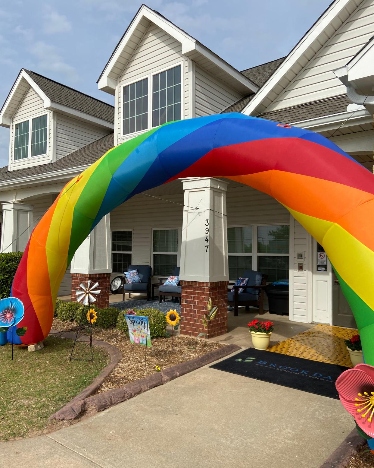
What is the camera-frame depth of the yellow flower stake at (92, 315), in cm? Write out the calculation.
Opposite edges: (91, 308), (91, 323)
Actual span across the view ≈ 23.8 cm
Apparent span = 323 - 308 = 15 px
Focal length ≈ 370 px
Depth = focal length · actual span / apparent span = 370 · 23.8 / 15 = 587.1 cm
